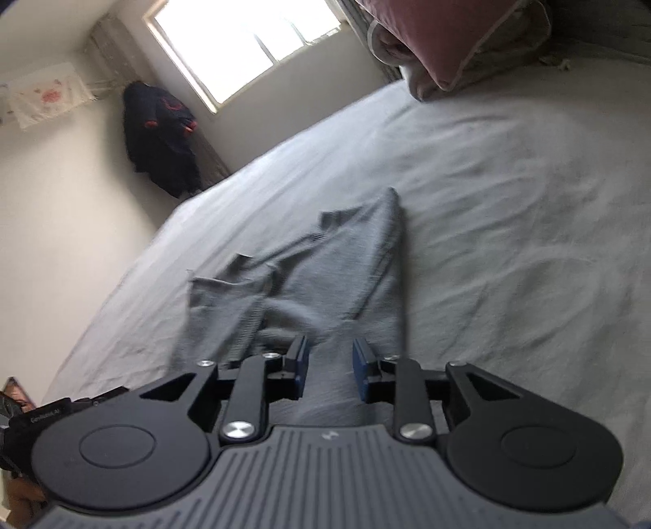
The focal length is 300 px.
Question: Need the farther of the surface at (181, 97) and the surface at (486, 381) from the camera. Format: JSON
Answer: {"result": "surface at (181, 97)"}

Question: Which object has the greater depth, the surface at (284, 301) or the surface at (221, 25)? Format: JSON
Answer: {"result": "surface at (221, 25)"}

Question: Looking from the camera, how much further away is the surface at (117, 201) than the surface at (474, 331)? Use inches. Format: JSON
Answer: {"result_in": 65.9}

